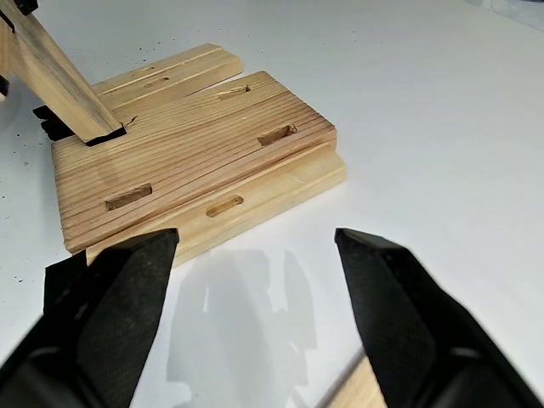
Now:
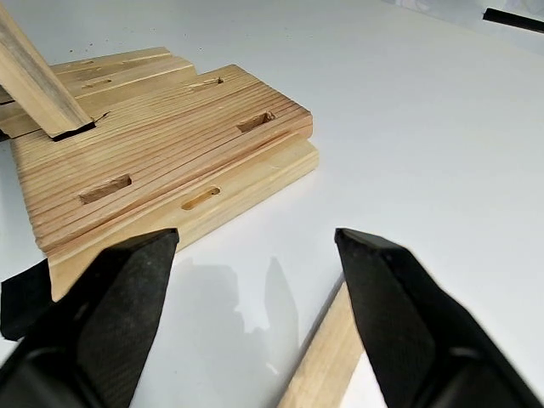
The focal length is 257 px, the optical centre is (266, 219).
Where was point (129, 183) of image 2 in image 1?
[150, 192]
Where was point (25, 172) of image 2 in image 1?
[61, 175]
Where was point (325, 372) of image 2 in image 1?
out of view
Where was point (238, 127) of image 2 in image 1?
[259, 139]
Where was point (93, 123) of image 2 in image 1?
[122, 129]
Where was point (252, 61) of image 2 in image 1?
[284, 65]
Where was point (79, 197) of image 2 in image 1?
[105, 203]
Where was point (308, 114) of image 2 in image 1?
[332, 128]
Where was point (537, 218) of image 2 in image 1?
out of view
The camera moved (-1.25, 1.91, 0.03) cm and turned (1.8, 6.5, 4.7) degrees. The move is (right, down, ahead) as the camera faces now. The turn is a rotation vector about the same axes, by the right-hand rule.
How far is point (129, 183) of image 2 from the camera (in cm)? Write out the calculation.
Same point in image 1: (150, 192)
Lens distortion: small
With the camera's turn undone = (150, 192) rotated by (-1.8, -6.5, -4.7) degrees = (112, 210)
Parallax in y = 210 - 183 = 27 px
Pixels from centre = 210 - 219 = -9 px
Depth = (focal length * move down - pixels from centre * move ahead) / parallax = (257 * 1.91 - (-9) * 0.03) / 27 = (490.87 - (-0.27)) / 27 = 491.14 / 27 = 18.2 cm
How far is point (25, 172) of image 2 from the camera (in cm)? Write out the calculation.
Same point in image 1: (61, 175)
Lens distortion: small
With the camera's turn undone = (61, 175) rotated by (-1.8, -6.5, -4.7) degrees = (6, 199)
Parallax in y = 199 - 172 = 27 px
Pixels from centre = 199 - 219 = -20 px
Depth = (focal length * move down - pixels from centre * move ahead) / parallax = (257 * 1.91 - (-20) * 0.03) / 27 = (490.87 - (-0.6)) / 27 = 491.47 / 27 = 18.2 cm
